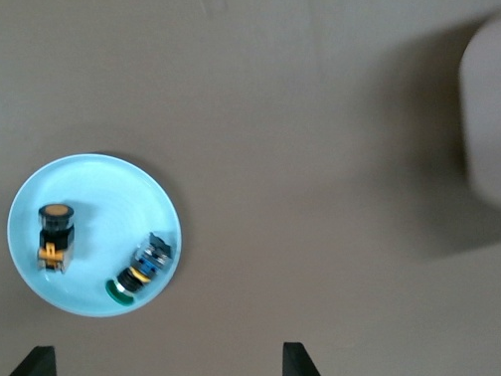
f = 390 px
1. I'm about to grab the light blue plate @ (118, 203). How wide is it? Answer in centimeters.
18.5
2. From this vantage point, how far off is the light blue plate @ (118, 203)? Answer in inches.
16.7
